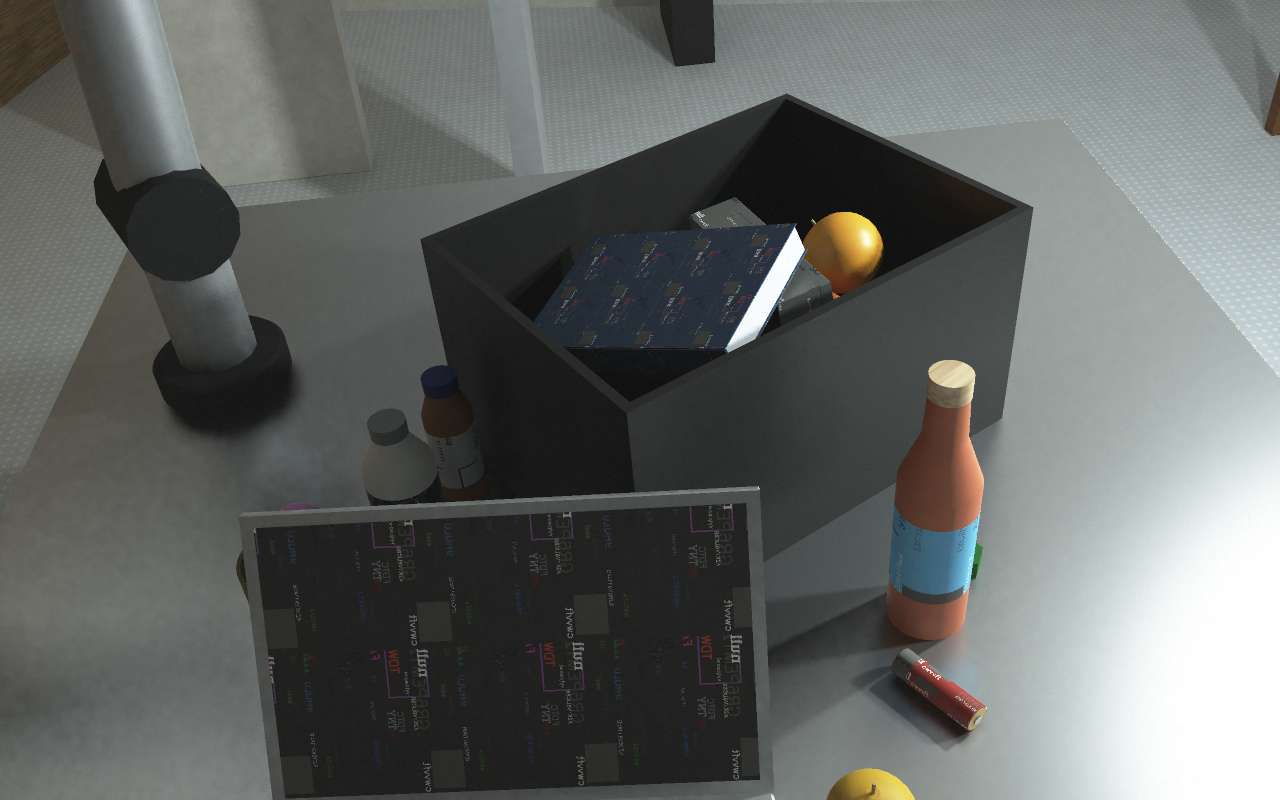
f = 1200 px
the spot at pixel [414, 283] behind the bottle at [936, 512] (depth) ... 53.1cm
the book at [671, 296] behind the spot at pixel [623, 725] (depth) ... 15.5cm
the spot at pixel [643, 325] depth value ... 93.9cm
